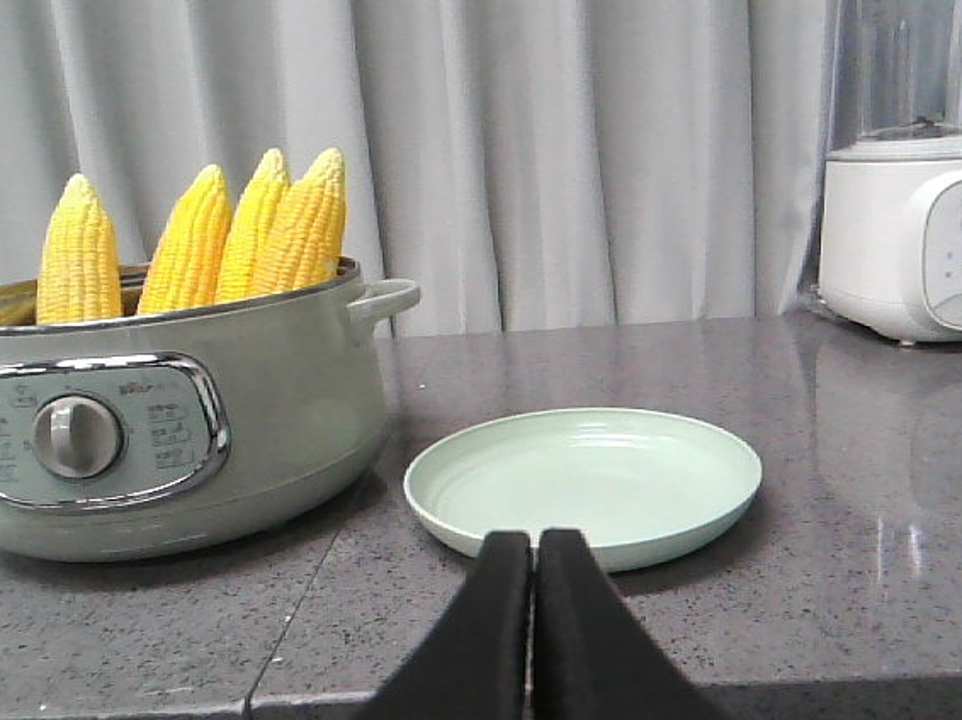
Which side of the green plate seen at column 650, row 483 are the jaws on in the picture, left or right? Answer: left
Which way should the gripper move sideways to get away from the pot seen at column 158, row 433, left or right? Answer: right
